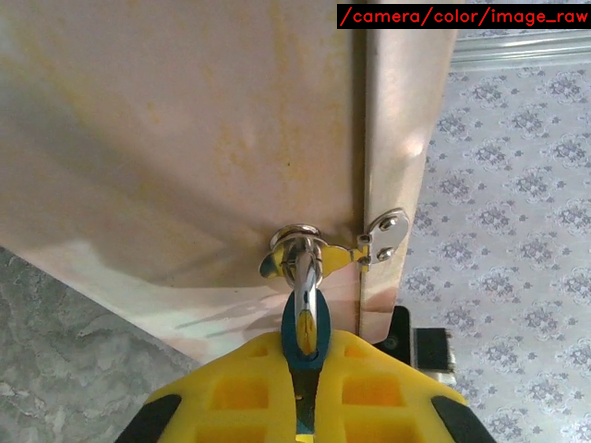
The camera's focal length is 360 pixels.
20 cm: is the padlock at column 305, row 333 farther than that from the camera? no
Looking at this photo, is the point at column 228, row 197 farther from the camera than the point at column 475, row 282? no
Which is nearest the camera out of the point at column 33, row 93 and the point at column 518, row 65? the point at column 33, row 93
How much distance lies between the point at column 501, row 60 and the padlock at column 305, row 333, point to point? 75.8 cm
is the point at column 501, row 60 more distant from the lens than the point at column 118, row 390 yes
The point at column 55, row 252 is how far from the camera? 9.6 cm
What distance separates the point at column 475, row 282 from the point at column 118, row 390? 59.9 cm
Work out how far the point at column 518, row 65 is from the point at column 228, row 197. 76.9 cm
